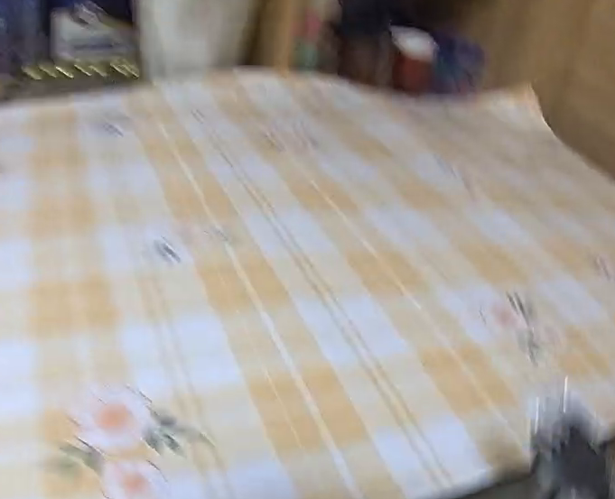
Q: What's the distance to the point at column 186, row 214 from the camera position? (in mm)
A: roughly 406mm
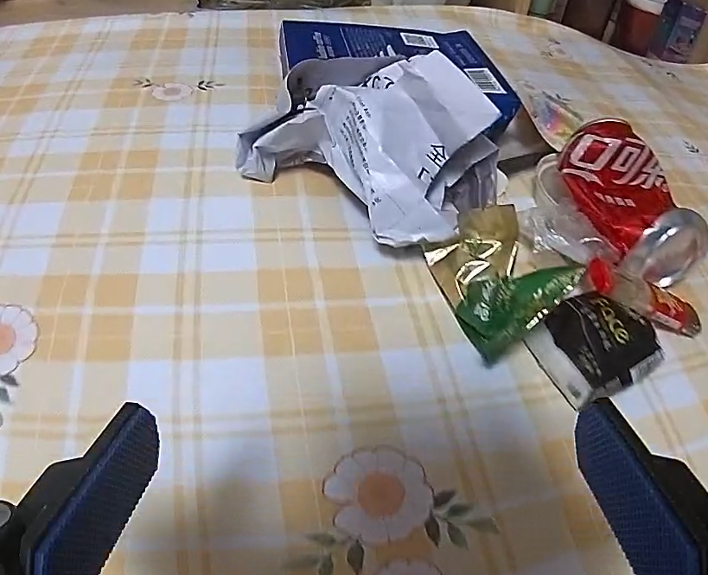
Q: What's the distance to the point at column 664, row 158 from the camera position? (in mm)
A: roughly 404mm
